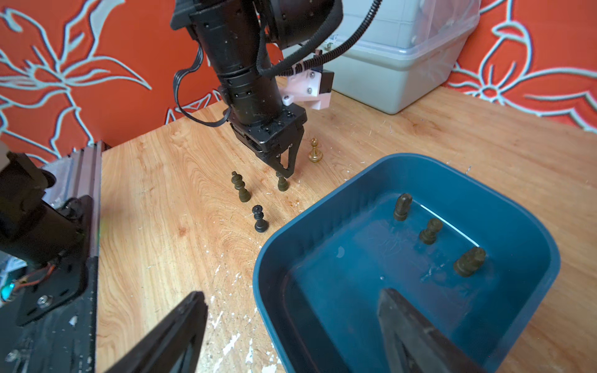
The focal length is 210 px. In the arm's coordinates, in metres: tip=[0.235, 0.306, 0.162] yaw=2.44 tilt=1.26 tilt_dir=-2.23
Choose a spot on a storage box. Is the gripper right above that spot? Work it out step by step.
Storage box: at (316, 232)
Spot straight below the gripper: (312, 356)
Offset right in the image ≈ 0.013 m
Offset up in the image ≈ 0.109 m
Image right, in the arm's axes = (cos(yaw), sin(yaw)) = (cos(2.44), sin(2.44)) = (-0.764, 0.645)
Image up, in the arm's axes = (-sin(yaw), cos(yaw)) = (-0.645, -0.764)
Move = offset right · image right + offset up · image up = 0.013 · (-0.764, 0.645) + 0.109 · (-0.645, -0.764) = (-0.080, -0.075) m
Goal = tip + move = (0.235, 0.306) + (-0.080, -0.075) = (0.155, 0.231) m
Length of the move = √((-0.080)² + (-0.075)²) = 0.110 m
Lined up (within 0.02 m)? 0.110 ≥ 0.02, so no
